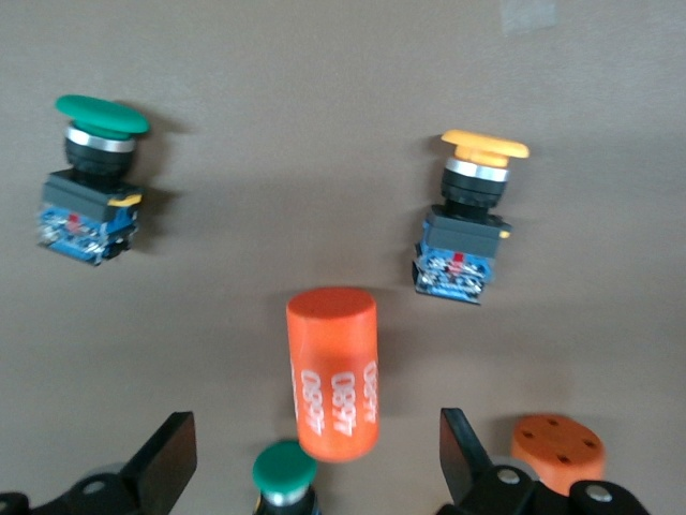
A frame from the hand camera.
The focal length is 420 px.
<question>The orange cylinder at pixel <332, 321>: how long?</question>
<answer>9.0 cm end to end.</answer>
